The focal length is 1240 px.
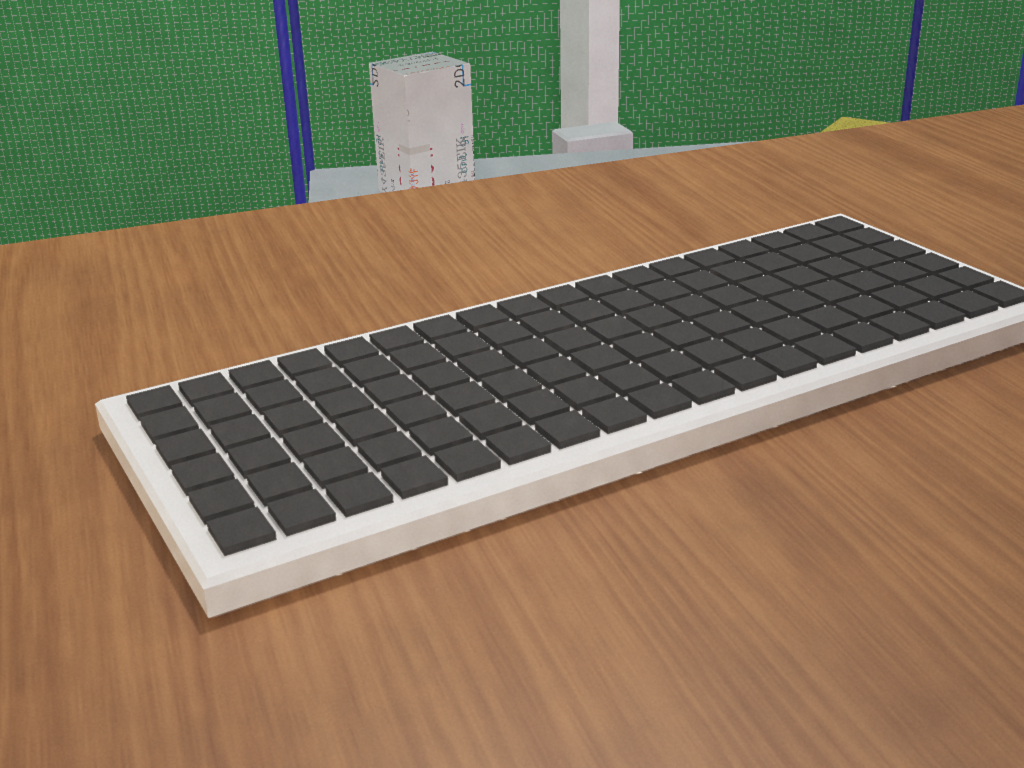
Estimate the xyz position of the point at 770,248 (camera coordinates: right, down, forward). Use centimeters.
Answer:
(11.6, -6.1, 55.8)

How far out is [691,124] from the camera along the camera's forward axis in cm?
265.2

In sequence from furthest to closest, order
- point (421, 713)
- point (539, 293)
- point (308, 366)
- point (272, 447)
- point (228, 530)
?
point (539, 293), point (308, 366), point (272, 447), point (228, 530), point (421, 713)

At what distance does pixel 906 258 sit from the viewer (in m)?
0.55

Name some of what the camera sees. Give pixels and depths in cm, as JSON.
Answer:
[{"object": "keyboard", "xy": [534, 399], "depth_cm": 43.5}]

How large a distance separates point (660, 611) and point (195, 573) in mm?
134

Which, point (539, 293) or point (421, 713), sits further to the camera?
point (539, 293)

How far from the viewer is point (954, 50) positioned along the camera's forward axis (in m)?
2.65

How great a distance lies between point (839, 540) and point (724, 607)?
51mm

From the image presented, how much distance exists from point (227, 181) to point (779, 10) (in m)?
1.19

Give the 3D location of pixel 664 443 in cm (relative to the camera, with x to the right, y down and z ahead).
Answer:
(5.1, 2.0, 42.0)

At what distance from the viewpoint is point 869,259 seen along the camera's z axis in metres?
0.54

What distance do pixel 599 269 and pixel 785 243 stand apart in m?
0.09

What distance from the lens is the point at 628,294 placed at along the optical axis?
0.51 metres

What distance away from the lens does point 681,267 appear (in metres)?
0.54

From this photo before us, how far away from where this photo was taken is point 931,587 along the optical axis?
0.36 meters

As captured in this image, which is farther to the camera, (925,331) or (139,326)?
(139,326)

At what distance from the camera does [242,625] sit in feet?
1.16
